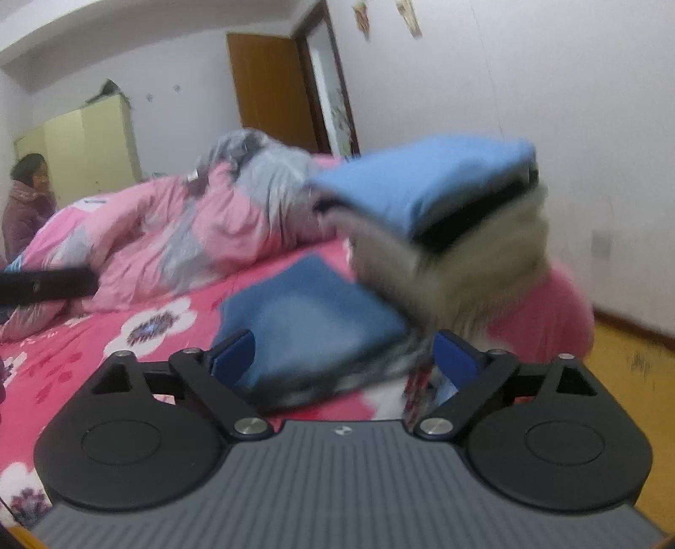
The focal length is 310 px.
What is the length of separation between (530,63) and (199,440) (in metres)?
1.371

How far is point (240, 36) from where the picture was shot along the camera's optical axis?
2100 millimetres

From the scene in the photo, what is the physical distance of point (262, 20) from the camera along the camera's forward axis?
2.371 m

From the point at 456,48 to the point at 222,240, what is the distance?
1.304m

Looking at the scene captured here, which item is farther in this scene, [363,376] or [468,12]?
[468,12]

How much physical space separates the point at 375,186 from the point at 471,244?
0.416ft

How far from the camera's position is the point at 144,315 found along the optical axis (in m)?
0.677

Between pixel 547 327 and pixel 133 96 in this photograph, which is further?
pixel 133 96

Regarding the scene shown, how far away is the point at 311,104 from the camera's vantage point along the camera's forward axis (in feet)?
9.155

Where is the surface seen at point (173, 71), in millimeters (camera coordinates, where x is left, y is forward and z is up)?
(1542, 2193, 1723)

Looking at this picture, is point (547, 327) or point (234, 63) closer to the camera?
point (547, 327)

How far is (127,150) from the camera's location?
1.907 meters

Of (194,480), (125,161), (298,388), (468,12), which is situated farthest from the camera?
(125,161)

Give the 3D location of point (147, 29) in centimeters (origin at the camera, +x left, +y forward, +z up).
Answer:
(181.3, 190.7, 214.8)

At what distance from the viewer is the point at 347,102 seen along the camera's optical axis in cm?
214.5

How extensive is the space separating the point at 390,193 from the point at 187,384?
28.6 centimetres

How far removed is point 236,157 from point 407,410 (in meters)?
0.958

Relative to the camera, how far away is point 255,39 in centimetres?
221.6

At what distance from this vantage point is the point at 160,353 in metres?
0.495

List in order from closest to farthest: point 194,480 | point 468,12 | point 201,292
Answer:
1. point 194,480
2. point 201,292
3. point 468,12

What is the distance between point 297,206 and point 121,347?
1.886 ft

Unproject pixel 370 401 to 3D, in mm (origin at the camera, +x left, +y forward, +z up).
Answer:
(-32, 334, -161)

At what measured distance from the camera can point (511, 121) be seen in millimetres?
1083
